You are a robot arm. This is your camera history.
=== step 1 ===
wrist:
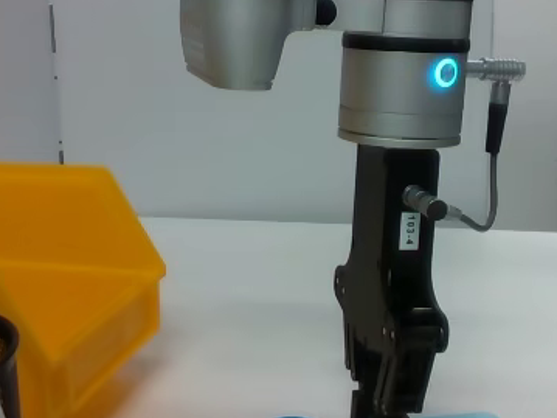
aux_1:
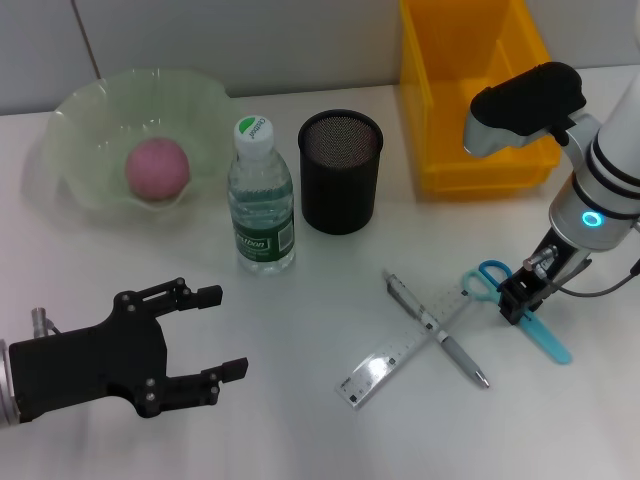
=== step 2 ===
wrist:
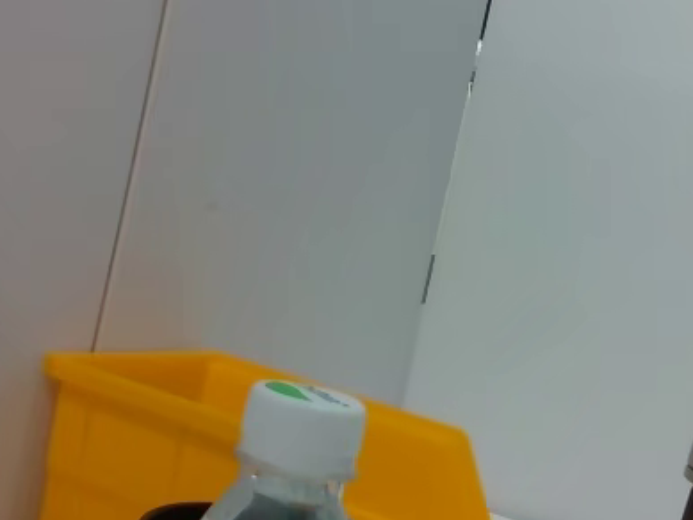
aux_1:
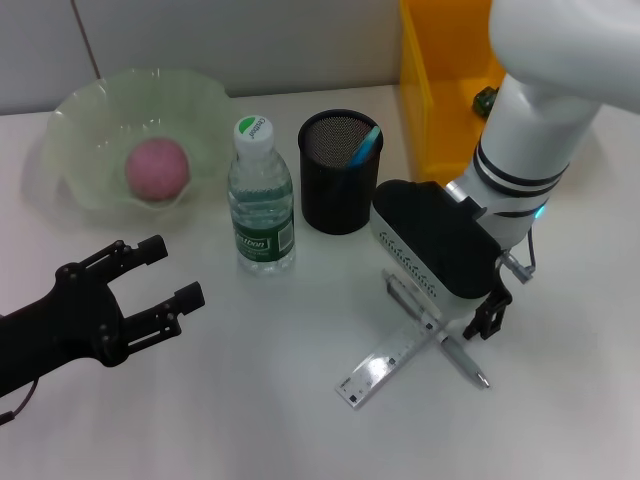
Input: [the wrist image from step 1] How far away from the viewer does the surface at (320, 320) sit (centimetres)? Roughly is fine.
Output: 64 cm
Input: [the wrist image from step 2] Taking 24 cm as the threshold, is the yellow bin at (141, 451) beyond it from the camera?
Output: yes
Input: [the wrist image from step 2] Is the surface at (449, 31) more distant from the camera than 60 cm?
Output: yes
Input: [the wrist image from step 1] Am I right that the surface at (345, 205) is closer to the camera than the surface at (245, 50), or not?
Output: no
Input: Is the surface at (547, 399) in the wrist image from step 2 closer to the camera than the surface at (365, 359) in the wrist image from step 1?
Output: no
